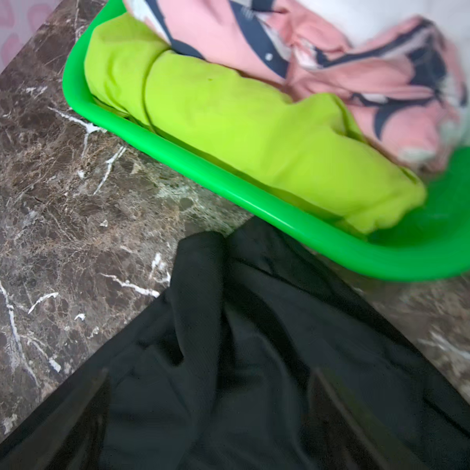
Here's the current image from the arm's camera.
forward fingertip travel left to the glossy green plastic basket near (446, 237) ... 7 cm
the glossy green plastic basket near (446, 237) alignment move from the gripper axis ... Right 13 cm and up 2 cm
